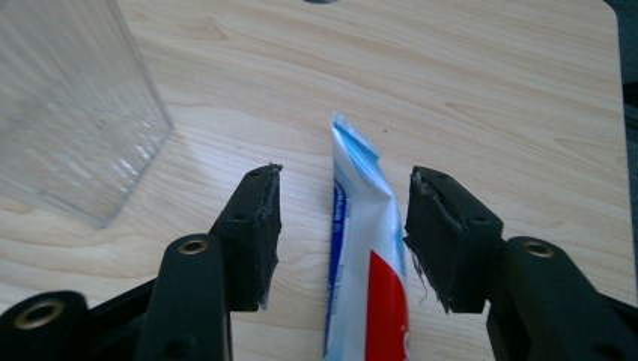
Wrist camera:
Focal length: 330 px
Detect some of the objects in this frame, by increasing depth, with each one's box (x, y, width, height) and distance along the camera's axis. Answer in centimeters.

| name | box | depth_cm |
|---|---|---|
| white plastic packet | [324, 113, 85, 248] | 13.5 |
| clear plastic container | [0, 0, 172, 227] | 13.9 |

